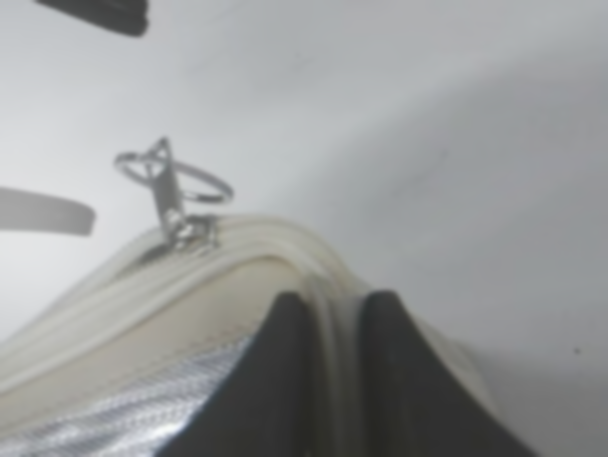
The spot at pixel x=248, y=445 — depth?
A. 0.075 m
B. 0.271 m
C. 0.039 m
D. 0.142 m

A.

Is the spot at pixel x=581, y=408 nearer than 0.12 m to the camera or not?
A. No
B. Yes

A.

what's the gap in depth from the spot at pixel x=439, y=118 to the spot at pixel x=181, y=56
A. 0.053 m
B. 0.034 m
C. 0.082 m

C.

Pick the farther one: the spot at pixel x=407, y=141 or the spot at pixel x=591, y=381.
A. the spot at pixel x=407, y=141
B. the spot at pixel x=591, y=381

A.

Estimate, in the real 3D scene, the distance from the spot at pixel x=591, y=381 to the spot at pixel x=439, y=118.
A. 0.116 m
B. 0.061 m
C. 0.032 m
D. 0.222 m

A.

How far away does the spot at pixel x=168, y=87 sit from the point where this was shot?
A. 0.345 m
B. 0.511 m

A.

